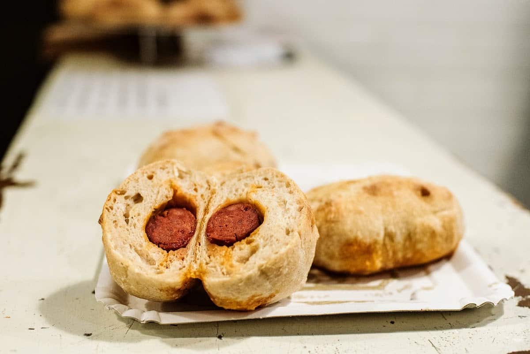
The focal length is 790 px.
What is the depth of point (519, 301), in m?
0.446
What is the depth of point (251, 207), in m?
0.426
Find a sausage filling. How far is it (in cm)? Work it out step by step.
Pixel: (232, 223)
Edge pixels: (206, 236), (257, 212)
Span in the image = √((257 - 206)² + (236 - 212)²) = 56 px
Real span ≈ 3.0 cm
Depth = focal length × real span / span in the image = 790 × 3.0 / 56 = 42.3 cm
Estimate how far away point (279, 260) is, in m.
0.396
